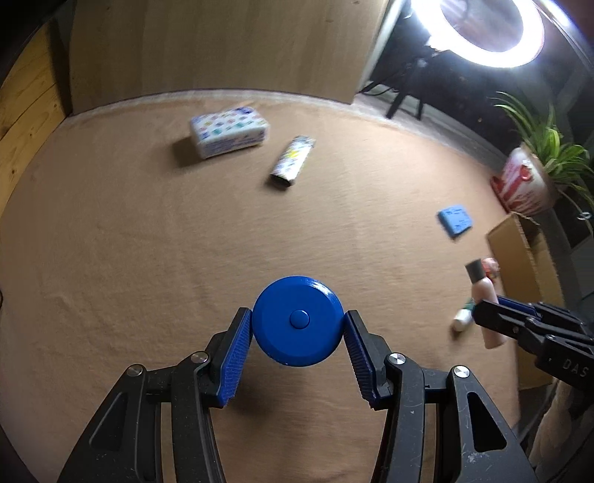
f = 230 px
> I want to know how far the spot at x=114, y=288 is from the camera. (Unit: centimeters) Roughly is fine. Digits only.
13
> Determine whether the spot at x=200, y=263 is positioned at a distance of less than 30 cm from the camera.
yes
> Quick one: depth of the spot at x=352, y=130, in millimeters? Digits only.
298
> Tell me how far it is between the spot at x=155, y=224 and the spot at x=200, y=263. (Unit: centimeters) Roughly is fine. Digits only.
6
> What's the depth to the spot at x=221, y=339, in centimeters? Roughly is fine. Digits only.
9
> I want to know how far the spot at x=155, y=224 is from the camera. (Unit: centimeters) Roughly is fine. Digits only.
16
